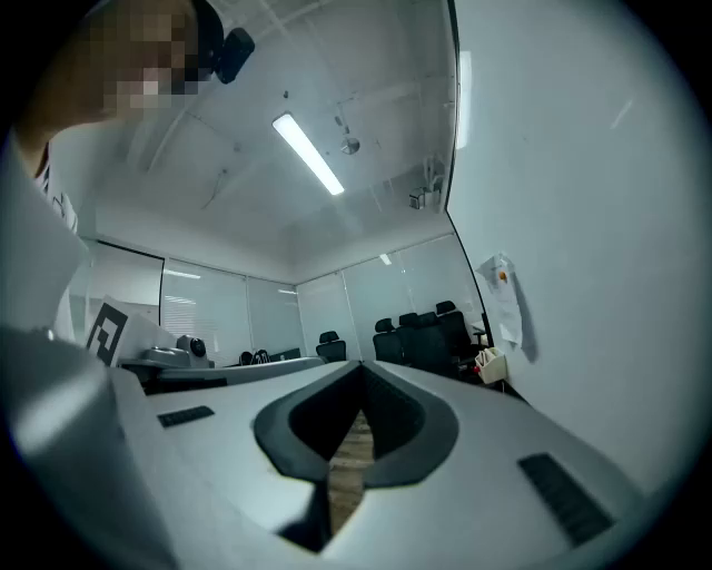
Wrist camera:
### At what distance from the camera does pixel (277, 264) appear? Report lengths in metres. Format: JSON
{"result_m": 3.25}

### How far is pixel (247, 226) from me, looking through this camera? Report lengths in metres. Format: JSON
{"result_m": 2.72}

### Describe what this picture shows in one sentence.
A fisheye view past a pale gripper with dark-edged jaws shows an office-like room with black chairs, white walls, a lit ceiling light and part of a person at the upper left.

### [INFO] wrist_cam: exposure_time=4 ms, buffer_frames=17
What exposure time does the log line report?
4 ms

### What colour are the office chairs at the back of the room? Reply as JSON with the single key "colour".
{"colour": "black"}

### Pixel (418, 200) is less than 5 meters from camera, true? Format: JSON
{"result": true}

### Which is at a greater distance from the camera, the point at (492, 364) or pixel (269, 233)? Format: JSON
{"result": "pixel (269, 233)"}

